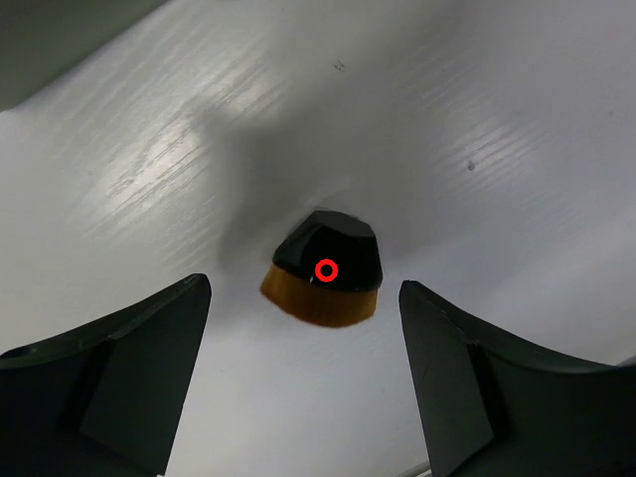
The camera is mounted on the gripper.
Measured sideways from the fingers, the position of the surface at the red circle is 0.009 meters to the right.
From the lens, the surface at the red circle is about 0.139 meters away.
